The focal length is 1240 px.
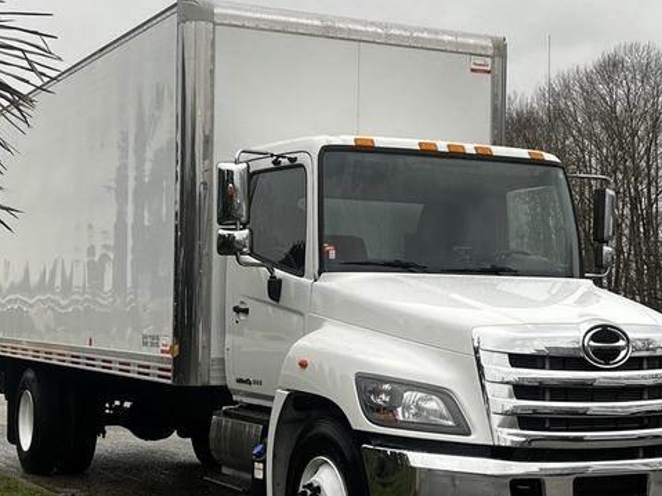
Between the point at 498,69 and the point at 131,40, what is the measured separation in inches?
116

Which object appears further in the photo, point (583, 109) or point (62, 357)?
point (583, 109)

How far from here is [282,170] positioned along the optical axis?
8.10 metres

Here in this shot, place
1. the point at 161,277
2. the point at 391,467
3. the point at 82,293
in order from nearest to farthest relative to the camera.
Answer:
1. the point at 391,467
2. the point at 161,277
3. the point at 82,293

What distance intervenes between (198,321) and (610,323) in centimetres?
340

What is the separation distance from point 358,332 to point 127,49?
13.6 ft

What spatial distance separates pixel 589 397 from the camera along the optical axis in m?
6.34

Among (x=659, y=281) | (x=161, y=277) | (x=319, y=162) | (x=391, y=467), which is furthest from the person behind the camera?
(x=659, y=281)

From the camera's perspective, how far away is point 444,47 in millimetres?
9526

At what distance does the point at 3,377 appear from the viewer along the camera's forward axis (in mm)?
13456

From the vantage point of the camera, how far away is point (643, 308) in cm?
711

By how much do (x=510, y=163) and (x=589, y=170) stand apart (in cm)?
4502

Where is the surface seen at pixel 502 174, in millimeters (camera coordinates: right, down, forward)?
(1119, -478, 8122)

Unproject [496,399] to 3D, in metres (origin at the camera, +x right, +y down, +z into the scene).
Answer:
(0.84, 0.77, 6.25)

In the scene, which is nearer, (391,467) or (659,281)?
(391,467)

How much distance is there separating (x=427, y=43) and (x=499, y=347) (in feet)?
12.3

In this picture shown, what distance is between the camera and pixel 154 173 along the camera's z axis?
9518mm

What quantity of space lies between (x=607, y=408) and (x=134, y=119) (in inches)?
199

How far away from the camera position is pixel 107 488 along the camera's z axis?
1170 cm

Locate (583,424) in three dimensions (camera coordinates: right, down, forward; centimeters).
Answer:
(129, 91, 632)

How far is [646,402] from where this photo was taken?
255 inches

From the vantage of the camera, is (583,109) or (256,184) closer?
(256,184)

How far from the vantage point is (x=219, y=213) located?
7743 mm
